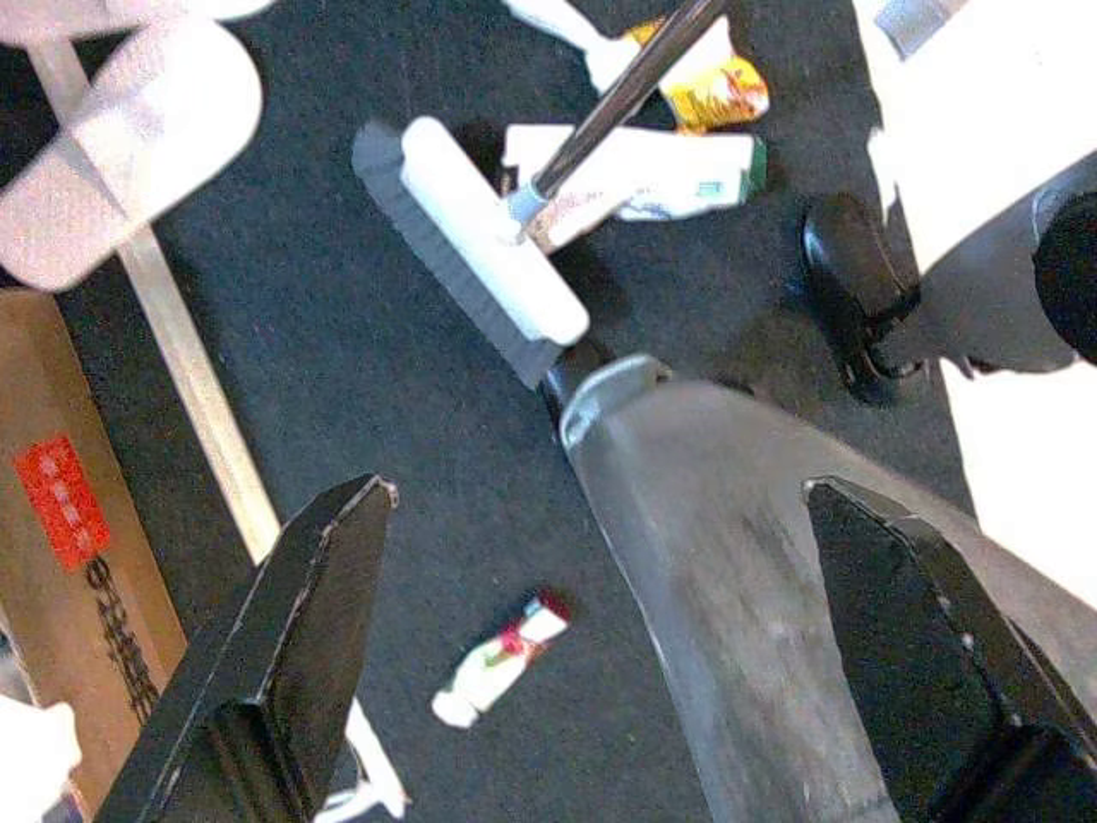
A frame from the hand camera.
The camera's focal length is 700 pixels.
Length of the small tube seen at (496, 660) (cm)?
16.1 cm or so.

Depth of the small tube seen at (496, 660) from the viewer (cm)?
The camera is 63.7 cm from the small tube seen at (496, 660).

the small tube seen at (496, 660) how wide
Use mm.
Somewhere near 46 mm.

